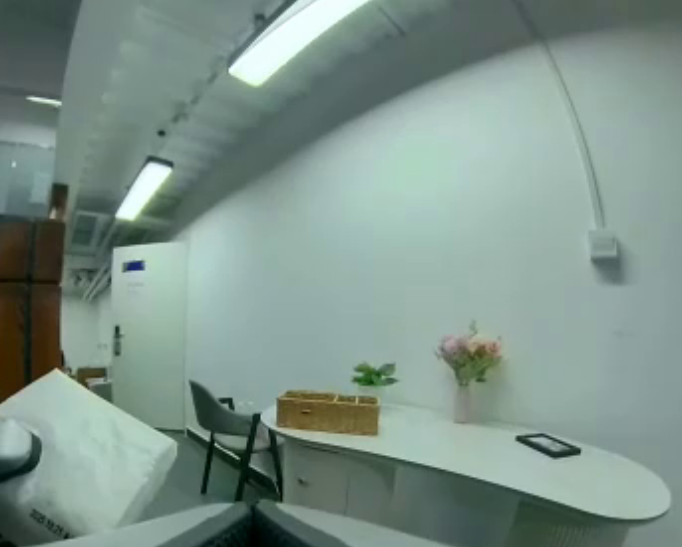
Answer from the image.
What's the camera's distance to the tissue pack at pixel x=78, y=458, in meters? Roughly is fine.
0.09 m
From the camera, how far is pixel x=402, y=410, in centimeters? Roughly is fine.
115 cm
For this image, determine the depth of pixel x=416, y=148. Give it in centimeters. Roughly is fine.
146 cm
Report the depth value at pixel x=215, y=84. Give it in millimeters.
1848 mm
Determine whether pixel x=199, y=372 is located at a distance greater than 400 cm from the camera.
no
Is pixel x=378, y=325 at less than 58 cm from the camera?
no
